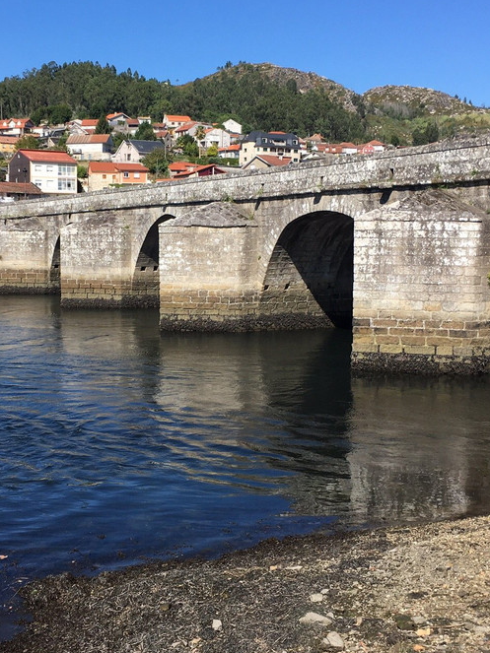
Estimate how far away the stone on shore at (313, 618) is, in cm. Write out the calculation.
Endpoints: (299, 618), (331, 620)
Actual size ≈ 26.1 cm
Size in the image = sqrt((331 - 299)^2 + (620 - 618)^2) = 32 px
Focal length ≈ 780 px
Distance from the camera = focal length * actual size / size in the image = 780 * 26.1 / 32 = 636.2 cm
